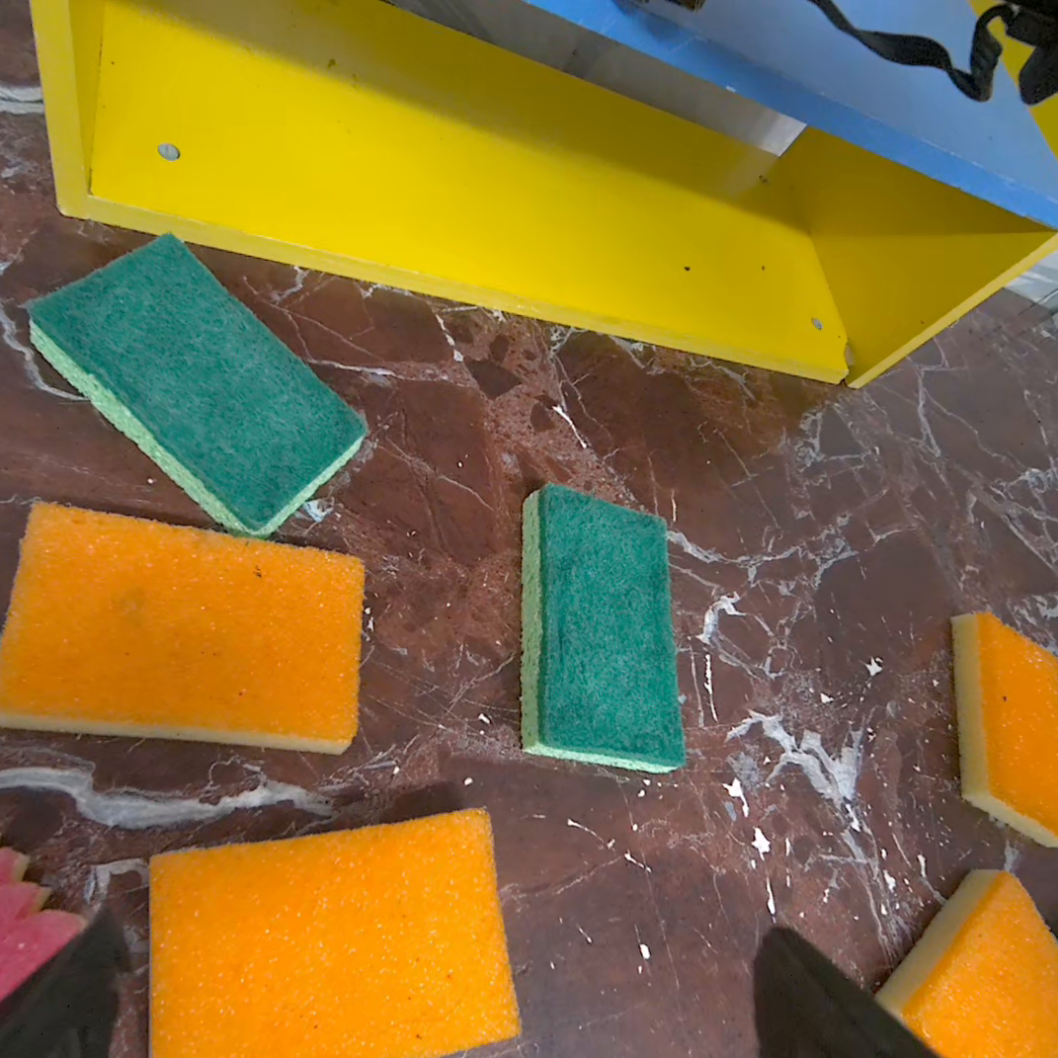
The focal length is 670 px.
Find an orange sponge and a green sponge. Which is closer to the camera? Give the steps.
Orange sponge: pixel (330, 965), depth ~ 21.1 cm
Green sponge: pixel (185, 372), depth ~ 26.6 cm
Depths: 21.1 < 26.6
Answer: orange sponge
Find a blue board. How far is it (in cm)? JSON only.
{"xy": [771, 51], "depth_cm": 27.1}
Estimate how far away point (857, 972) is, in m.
0.31
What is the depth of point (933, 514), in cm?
46.8
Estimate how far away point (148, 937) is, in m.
0.21
